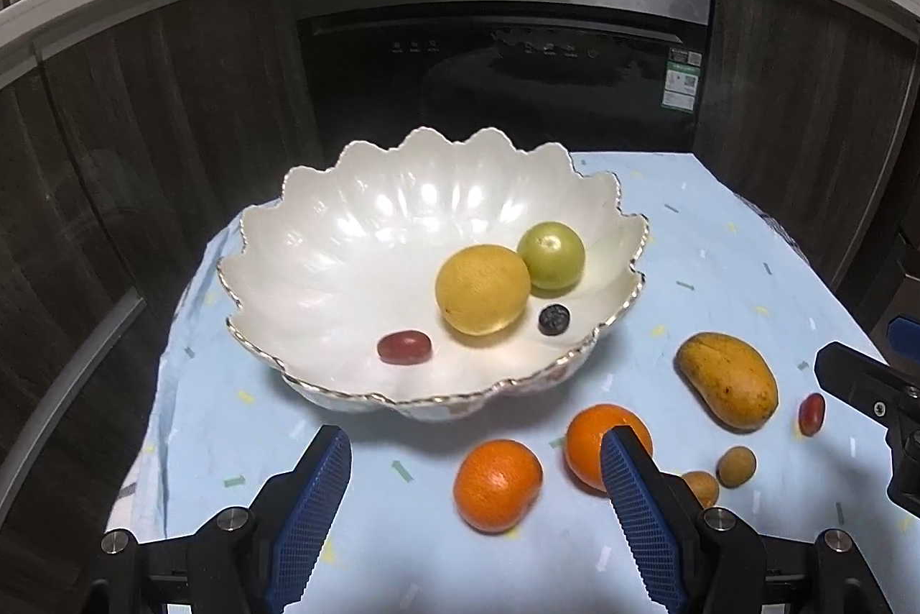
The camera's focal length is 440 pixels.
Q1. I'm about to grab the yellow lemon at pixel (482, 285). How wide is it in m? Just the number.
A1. 0.058

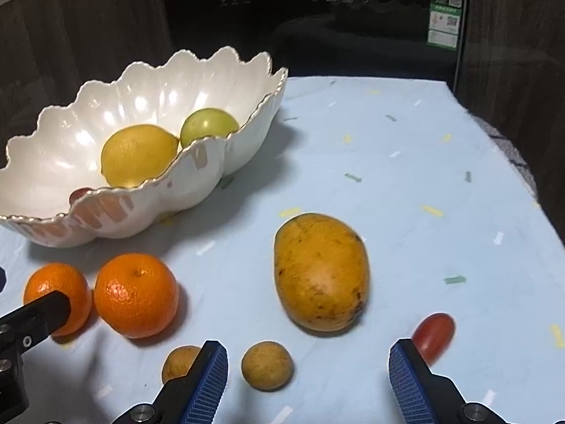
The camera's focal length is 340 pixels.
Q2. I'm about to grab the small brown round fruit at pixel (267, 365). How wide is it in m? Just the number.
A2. 0.022

